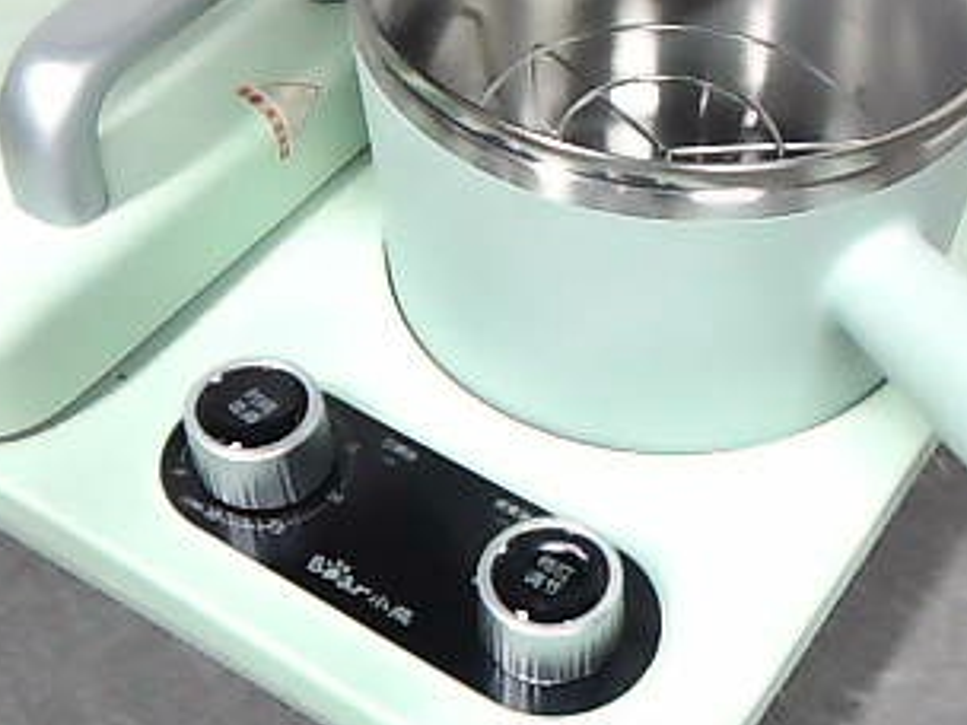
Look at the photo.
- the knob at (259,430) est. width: 32 millimetres
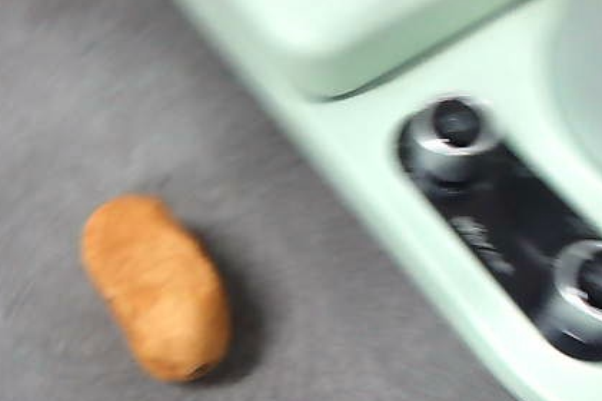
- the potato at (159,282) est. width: 47 millimetres
